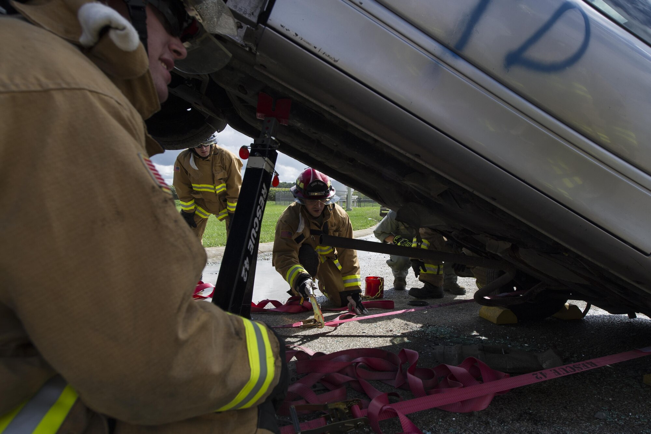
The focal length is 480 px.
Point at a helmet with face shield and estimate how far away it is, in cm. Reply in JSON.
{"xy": [313, 188], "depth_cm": 325.7}
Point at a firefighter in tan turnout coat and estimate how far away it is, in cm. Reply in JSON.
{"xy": [306, 239], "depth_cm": 340.5}
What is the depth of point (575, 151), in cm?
170.7
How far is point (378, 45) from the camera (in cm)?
167.2
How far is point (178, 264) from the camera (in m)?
1.266
